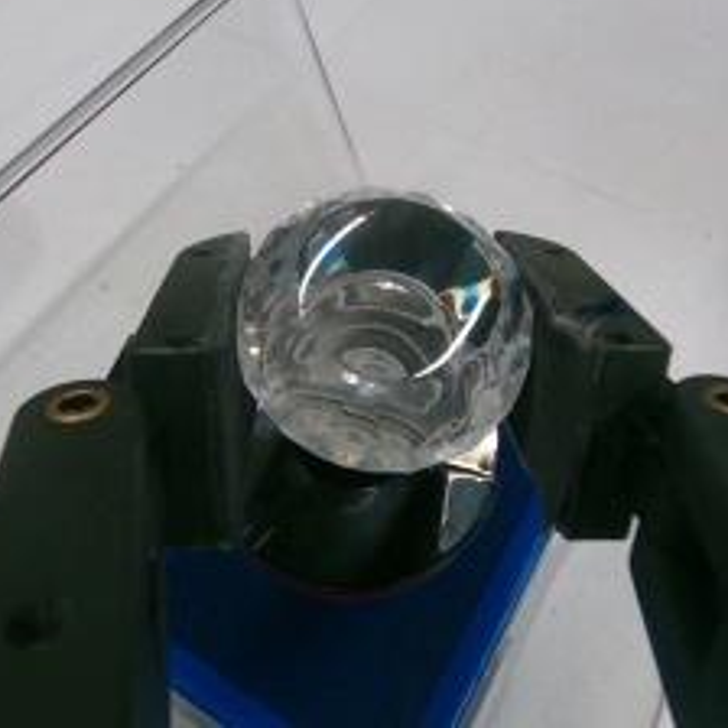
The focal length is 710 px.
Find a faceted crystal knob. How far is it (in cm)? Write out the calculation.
Pixel: (385, 310)
Endpoints: (237, 320), (529, 342)
Span in pixels = √((529 - 237)² + (342 - 320)²) = 293 px
Physical span ≈ 3.4 cm
Depth = focal length · physical span / span in pixels = 710 · 3.4 / 293 = 8.2 cm
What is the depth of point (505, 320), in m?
0.082
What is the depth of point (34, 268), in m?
0.224
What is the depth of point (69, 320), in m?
0.215
